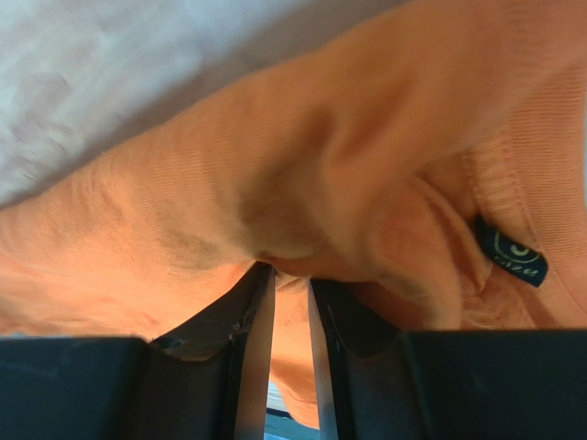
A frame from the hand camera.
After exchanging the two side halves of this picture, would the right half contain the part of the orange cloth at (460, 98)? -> no
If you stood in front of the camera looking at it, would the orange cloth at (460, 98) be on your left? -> yes
